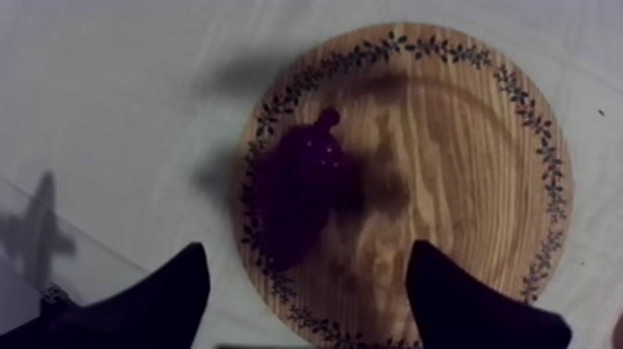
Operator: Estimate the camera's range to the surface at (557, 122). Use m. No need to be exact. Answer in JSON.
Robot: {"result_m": 0.27}
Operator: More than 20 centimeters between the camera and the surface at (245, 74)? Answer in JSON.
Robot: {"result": true}
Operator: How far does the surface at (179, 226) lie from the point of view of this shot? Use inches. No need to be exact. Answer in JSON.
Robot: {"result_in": 13}
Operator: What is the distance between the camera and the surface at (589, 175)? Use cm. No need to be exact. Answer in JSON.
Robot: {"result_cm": 28}
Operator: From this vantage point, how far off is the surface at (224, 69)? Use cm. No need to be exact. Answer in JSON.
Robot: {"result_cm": 32}
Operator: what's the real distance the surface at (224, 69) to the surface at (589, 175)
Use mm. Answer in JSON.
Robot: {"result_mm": 366}
